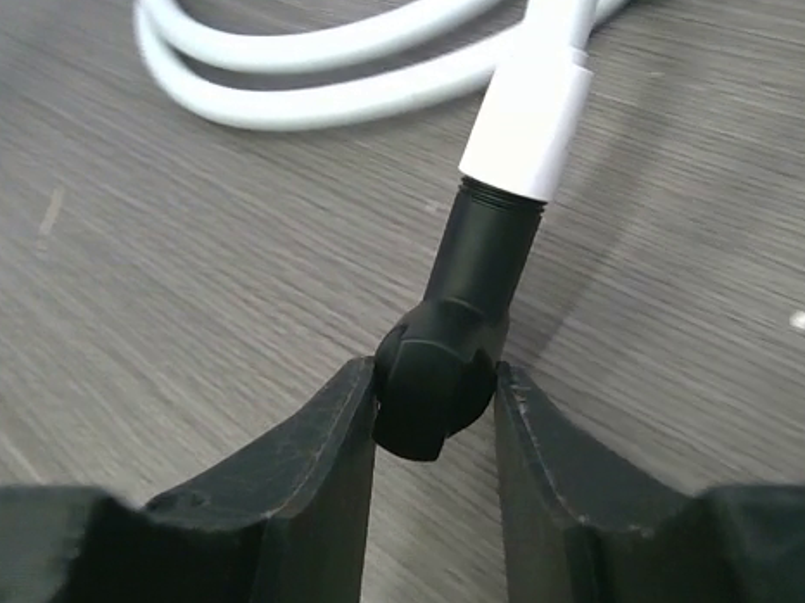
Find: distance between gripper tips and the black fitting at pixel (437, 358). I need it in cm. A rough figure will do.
2 cm
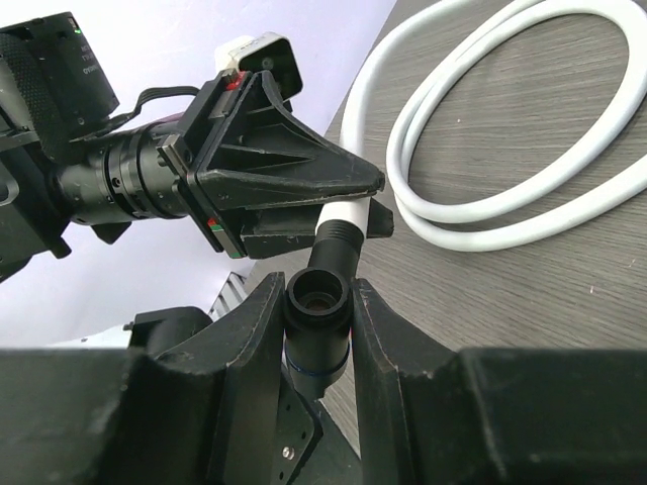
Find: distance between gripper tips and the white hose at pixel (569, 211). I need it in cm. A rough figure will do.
16 cm
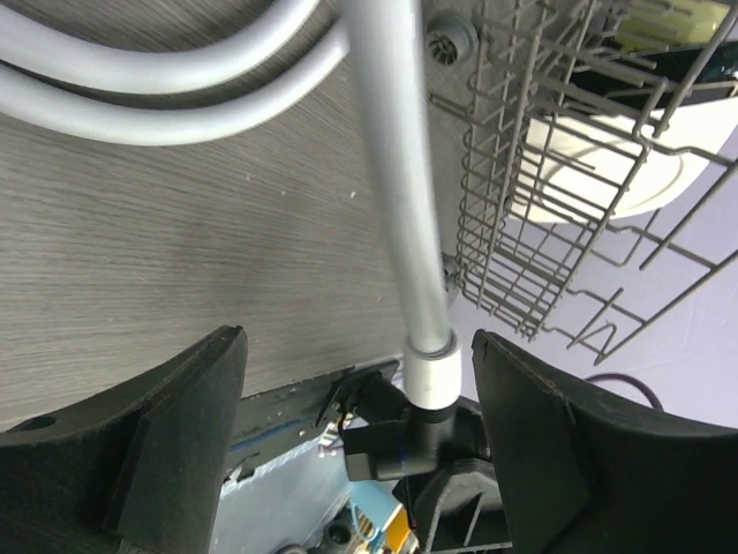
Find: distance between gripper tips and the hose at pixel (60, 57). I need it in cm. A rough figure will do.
12 cm
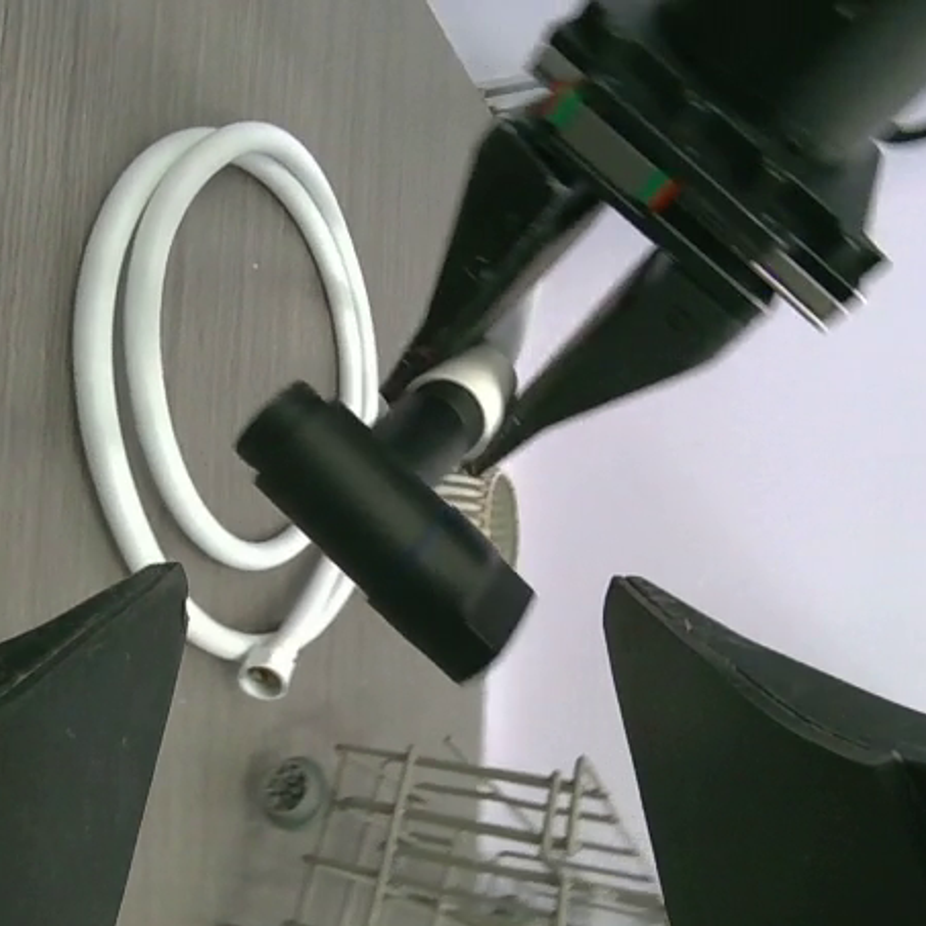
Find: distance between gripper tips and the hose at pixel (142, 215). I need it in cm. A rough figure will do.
23 cm
